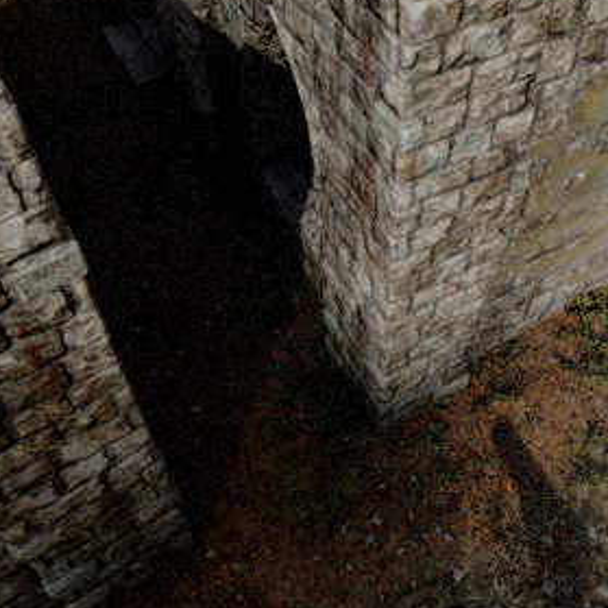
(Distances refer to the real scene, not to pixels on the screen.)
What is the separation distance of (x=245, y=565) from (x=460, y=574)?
7.71 feet

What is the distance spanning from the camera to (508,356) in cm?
962

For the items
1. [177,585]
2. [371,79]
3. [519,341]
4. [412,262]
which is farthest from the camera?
[519,341]

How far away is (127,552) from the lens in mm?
7499

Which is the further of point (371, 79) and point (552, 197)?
point (552, 197)

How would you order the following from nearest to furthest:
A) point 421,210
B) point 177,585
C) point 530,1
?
point 530,1
point 421,210
point 177,585

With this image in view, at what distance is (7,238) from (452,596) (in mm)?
6226

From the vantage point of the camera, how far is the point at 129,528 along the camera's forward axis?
717cm

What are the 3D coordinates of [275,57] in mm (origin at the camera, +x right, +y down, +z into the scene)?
(-363, -3234, 8713)

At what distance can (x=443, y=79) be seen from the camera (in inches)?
191

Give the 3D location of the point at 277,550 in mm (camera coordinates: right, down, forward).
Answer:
(-263, 2647, 8439)

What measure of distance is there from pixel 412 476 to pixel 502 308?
90.9 inches

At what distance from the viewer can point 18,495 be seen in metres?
5.71

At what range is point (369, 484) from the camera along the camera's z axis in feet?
28.8

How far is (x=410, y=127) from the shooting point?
5065 millimetres

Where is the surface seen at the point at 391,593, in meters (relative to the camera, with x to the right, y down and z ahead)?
(0.95, 2.98, 8.08)

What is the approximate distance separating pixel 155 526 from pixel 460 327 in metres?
3.80

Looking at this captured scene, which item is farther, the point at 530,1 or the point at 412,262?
the point at 412,262

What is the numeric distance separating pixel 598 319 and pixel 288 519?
198 inches

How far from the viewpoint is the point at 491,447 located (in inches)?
351

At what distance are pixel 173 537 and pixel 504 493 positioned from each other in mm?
3765

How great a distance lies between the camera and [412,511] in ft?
27.7

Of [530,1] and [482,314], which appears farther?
[482,314]
